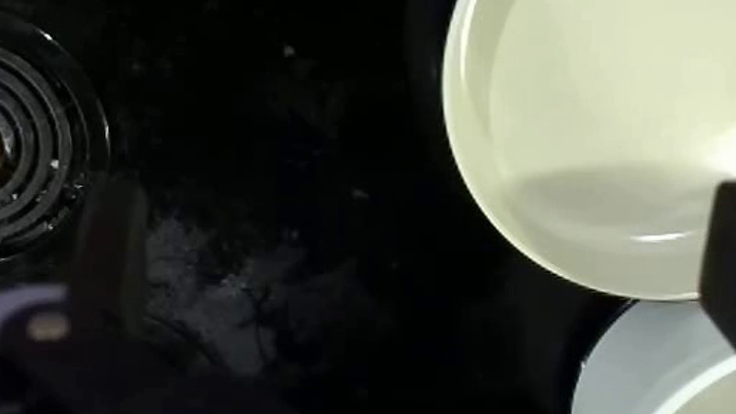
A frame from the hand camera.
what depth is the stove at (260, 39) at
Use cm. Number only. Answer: 64.9
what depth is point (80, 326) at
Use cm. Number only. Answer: 11.4
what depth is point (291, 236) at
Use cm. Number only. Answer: 71.0
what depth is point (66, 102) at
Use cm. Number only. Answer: 64.3
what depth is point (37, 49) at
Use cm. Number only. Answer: 62.8
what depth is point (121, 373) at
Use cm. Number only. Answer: 10.6
